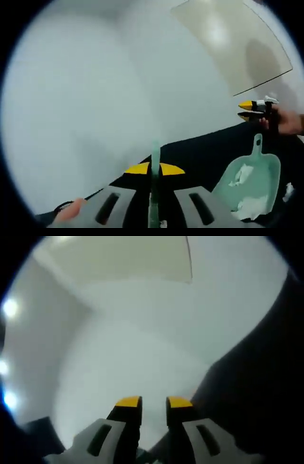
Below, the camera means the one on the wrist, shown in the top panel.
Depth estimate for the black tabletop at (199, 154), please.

The black tabletop at (199, 154) sits about 34.4 cm away.

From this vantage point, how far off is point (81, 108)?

About 37.2 cm.

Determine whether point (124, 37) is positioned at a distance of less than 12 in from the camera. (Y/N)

N.

